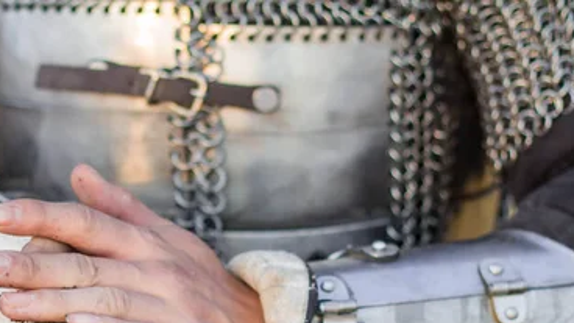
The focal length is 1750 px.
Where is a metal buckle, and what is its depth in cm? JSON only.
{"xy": [178, 75], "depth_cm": 103.2}
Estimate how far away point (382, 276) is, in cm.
95.2
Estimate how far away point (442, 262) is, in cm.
96.1
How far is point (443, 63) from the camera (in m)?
1.065
